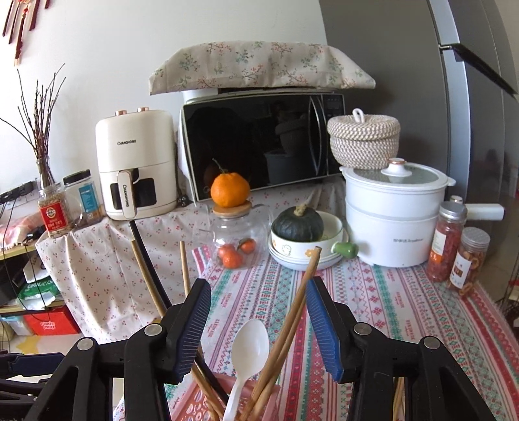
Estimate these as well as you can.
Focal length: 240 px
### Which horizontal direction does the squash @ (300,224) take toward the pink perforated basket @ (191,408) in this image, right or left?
left

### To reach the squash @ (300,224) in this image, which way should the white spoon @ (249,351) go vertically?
up

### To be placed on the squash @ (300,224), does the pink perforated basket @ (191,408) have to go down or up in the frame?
up

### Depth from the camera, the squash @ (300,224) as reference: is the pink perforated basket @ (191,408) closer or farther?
closer

